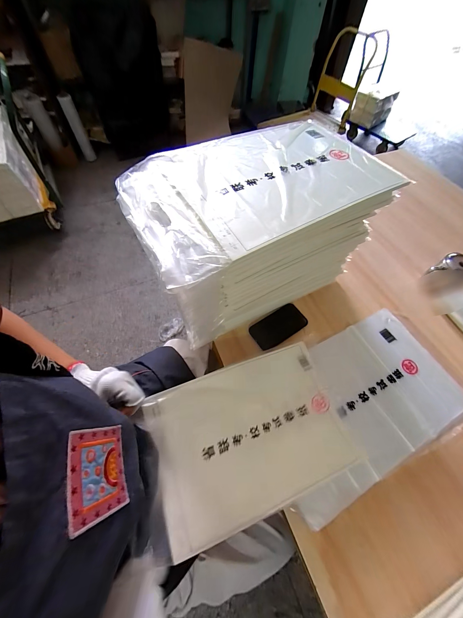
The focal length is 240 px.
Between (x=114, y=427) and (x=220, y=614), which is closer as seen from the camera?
(x=114, y=427)

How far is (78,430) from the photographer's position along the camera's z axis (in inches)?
9.24

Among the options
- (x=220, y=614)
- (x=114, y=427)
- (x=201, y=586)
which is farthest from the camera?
(x=220, y=614)

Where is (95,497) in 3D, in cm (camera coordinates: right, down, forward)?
(-13.0, 17.9, 22.6)

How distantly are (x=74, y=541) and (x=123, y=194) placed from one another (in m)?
0.438

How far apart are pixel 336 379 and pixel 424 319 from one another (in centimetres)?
32.7

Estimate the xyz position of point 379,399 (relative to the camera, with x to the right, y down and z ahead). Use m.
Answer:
(0.340, 0.208, 0.546)

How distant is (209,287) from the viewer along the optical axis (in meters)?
0.375

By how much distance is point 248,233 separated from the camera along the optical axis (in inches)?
13.50

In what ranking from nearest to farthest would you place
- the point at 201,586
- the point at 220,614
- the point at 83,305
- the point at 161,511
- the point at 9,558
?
the point at 9,558 → the point at 161,511 → the point at 201,586 → the point at 220,614 → the point at 83,305

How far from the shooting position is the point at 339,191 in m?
0.392

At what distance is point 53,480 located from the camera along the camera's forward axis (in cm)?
19.8

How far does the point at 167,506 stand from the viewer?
0.384 meters

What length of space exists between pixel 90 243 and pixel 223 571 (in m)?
2.063

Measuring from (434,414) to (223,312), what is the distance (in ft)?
1.713

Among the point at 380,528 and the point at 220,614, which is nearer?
the point at 380,528

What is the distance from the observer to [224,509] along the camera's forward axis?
38.4 cm

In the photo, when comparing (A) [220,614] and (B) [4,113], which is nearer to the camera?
(A) [220,614]

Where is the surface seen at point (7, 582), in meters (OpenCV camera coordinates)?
(-0.141, 0.172, 0.149)

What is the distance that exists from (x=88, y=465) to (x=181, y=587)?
0.352 m

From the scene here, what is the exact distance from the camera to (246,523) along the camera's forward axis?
1.228 feet

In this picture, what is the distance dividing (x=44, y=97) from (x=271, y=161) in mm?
2558

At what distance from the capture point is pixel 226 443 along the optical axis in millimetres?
406
